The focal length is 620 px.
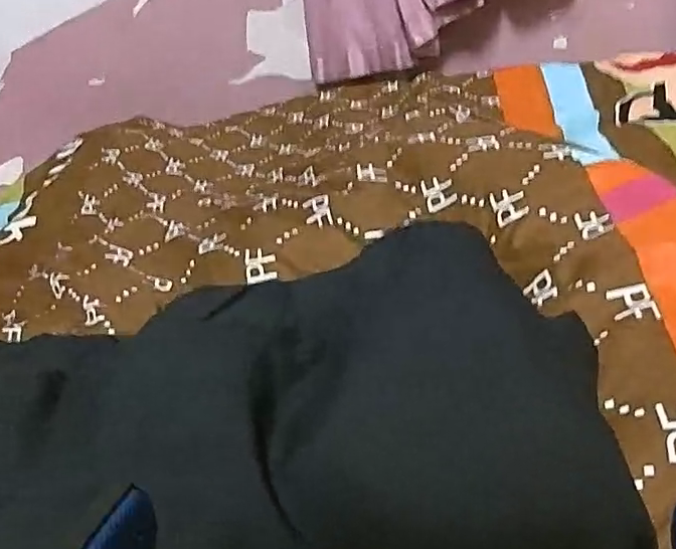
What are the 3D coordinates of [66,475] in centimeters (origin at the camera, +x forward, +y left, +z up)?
(19.1, 9.5, -6.7)

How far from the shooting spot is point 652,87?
0.80m

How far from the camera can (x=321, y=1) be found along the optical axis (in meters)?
1.01

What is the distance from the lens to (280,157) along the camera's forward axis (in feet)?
2.87

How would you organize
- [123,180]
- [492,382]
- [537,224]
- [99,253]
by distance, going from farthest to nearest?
[123,180], [99,253], [537,224], [492,382]

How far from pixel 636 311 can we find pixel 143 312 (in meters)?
0.36

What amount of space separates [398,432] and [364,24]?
957mm

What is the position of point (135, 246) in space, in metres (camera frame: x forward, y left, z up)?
(0.580, 0.198, 0.028)

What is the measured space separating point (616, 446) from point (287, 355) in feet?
0.39

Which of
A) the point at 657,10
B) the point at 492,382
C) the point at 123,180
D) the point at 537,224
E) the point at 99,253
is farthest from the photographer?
the point at 657,10

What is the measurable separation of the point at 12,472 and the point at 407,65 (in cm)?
94.7

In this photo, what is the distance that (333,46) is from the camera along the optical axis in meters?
1.04

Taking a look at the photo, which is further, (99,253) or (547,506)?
(99,253)

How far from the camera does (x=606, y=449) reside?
154mm

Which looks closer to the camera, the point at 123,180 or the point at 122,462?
the point at 122,462

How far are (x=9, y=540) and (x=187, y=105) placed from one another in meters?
1.11

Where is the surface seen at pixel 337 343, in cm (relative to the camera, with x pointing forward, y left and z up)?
(22.2, 0.0, -2.5)

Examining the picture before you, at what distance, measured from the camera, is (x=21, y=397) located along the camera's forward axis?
8.98 inches

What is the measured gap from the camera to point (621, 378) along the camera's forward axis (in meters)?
0.27

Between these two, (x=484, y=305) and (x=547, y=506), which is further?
(x=484, y=305)

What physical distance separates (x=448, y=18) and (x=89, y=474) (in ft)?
3.14

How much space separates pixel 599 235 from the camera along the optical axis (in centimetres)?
37.1

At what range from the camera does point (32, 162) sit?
4.127ft
